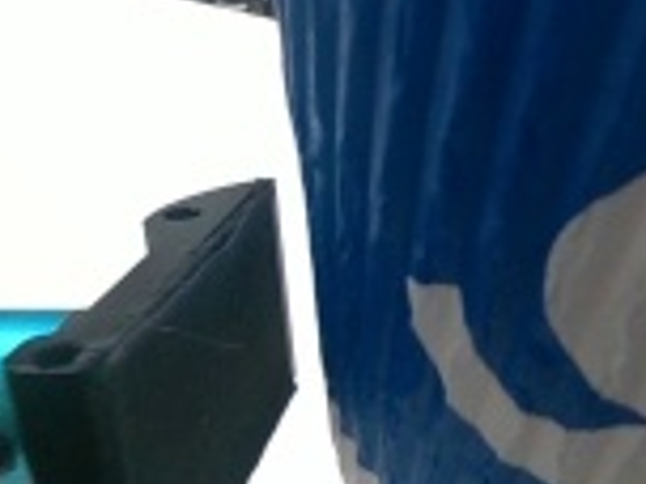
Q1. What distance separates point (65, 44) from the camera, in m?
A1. roughly 0.495 metres

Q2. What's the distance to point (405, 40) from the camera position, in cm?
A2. roughly 6.1 centimetres

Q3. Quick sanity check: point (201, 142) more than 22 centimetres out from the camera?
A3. yep

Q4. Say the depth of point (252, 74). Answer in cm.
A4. roughly 48.5 centimetres

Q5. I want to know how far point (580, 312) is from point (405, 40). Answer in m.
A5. roughly 0.023 metres

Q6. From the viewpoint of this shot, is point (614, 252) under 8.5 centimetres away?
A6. yep

